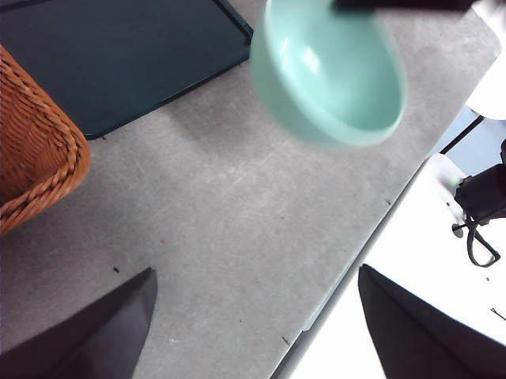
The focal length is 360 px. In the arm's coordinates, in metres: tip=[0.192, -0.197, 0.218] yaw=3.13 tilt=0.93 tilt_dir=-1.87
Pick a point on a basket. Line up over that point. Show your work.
Basket: at (44, 150)
Spot straight below the gripper: (173, 344)
Error right in the image ≈ -0.115 m
Error up in the image ≈ 0.124 m
Image right, in the arm's axes = (cos(yaw), sin(yaw)) = (cos(3.13), sin(3.13)) = (-1.000, 0.012)
Image up, in the arm's axes = (-sin(yaw), cos(yaw)) = (-0.012, -1.000)
Move = error right * image right + error up * image up = -0.115 * (-1.000, 0.012) + 0.124 * (-0.012, -1.000) = (0.114, -0.125) m
New position = tip + move = (0.192, -0.197) + (0.114, -0.125) = (0.306, -0.322) m
Distance to move = sqrt(0.114^2 + (-0.125)^2) = 0.169 m
Lined up before the move (within 0.02 m)? 0.169 >= 0.02, so no
